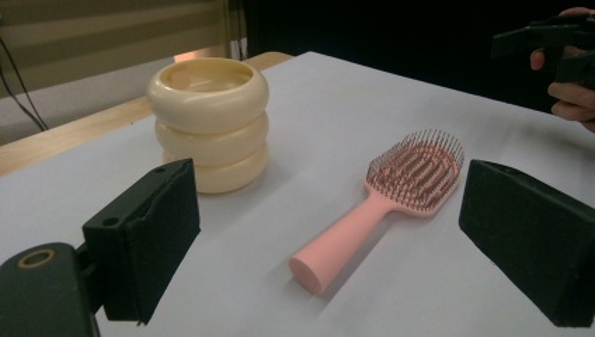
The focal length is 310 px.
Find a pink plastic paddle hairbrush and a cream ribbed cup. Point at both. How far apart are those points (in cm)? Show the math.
Pink plastic paddle hairbrush: at (411, 177), depth ≈ 30.1 cm
Cream ribbed cup: at (206, 93), depth ≈ 23.4 cm
Difference across the image ≈ 19.4 cm
Depth difference = 30.1 - 23.4 = 6.7 cm
Total distance = √(difference across the image² + depth difference²) = √(19.4² + 6.7²) = 20.5 cm
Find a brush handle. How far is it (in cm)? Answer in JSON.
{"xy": [319, 261], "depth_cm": 20.3}
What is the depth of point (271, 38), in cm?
92.5
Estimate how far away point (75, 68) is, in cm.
125.1
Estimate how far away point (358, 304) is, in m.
0.212
